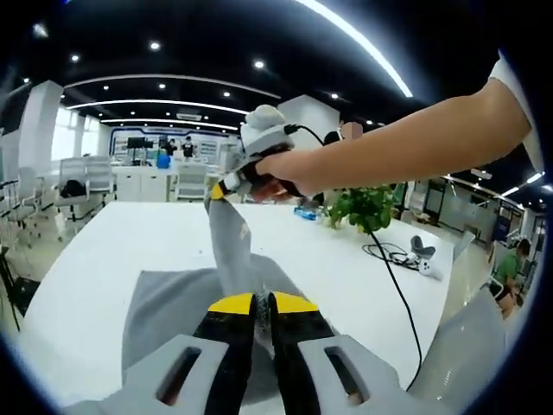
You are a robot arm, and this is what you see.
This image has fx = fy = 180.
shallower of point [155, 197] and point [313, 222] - Point [313, 222]
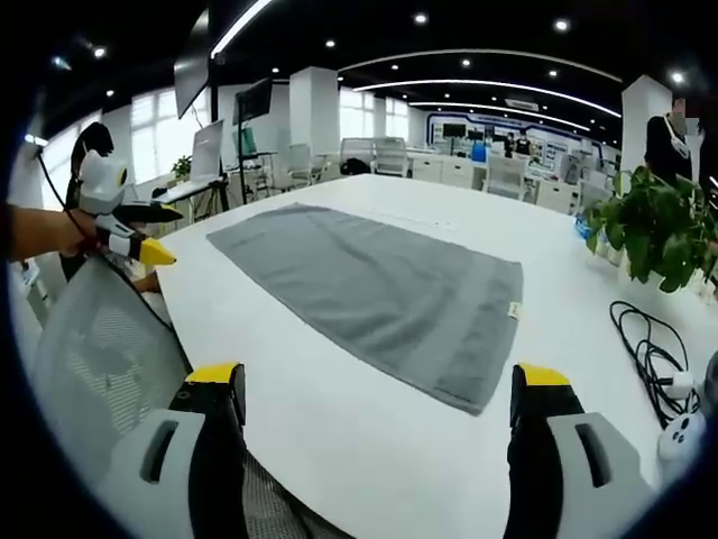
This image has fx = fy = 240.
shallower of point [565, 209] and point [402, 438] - Point [402, 438]
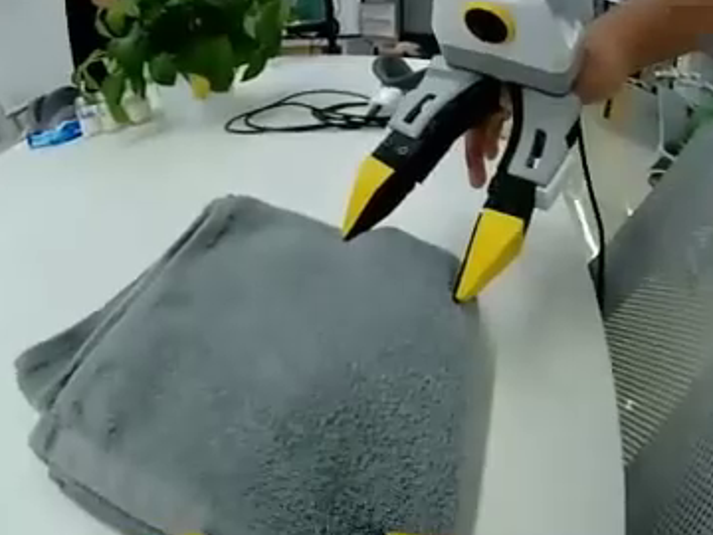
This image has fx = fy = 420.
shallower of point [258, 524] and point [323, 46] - Point [258, 524]
